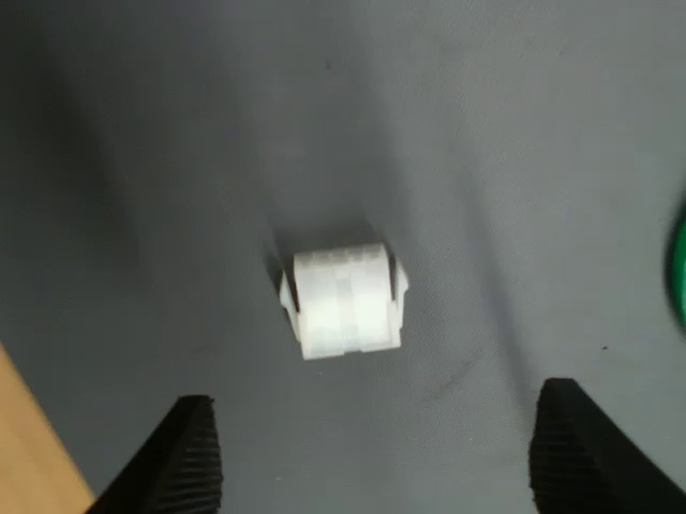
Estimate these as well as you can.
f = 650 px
Can you tell if pixel (609,124) is more than 69 millimetres away from the camera? Return a boolean. Answer: True
Can you tell if pixel (306,456) is more than 100 millimetres away from the camera? Return a boolean. Answer: True
Can you tell if the terminal at (343,300) is more than 350 millimetres away from the camera? Return a boolean. Answer: False
